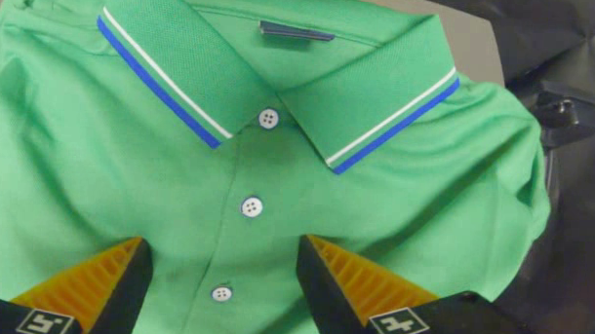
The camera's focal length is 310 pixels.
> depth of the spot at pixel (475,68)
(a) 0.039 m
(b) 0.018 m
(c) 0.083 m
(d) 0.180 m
d
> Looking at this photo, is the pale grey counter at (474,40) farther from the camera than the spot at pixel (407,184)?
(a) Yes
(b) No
a
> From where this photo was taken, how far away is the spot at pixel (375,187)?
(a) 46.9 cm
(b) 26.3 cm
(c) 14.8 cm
c
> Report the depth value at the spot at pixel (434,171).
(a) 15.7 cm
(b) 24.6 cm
a
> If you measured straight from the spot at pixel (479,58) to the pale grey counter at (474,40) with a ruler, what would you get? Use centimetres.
1.6 cm
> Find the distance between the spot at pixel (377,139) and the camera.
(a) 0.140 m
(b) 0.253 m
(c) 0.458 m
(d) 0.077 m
a
